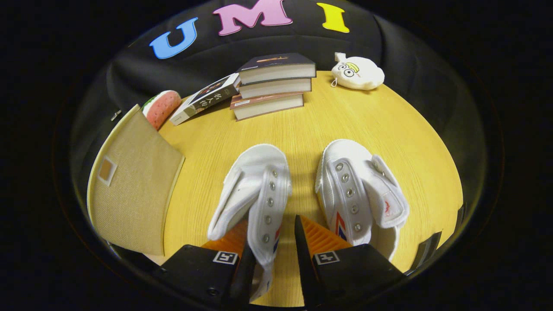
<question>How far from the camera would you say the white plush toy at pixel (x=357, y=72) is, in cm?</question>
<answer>roughly 27.8 centimetres</answer>
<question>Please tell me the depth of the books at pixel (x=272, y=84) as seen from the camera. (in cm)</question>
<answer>roughly 26.5 centimetres</answer>
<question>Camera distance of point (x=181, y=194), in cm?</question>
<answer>roughly 22.2 centimetres</answer>
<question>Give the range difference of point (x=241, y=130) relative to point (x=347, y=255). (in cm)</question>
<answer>roughly 23.9 centimetres</answer>
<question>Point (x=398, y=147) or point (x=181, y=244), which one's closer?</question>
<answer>point (x=181, y=244)</answer>
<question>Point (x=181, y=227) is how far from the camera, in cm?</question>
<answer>roughly 18.0 centimetres</answer>
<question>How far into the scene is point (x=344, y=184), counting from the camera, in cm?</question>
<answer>roughly 13.6 centimetres</answer>
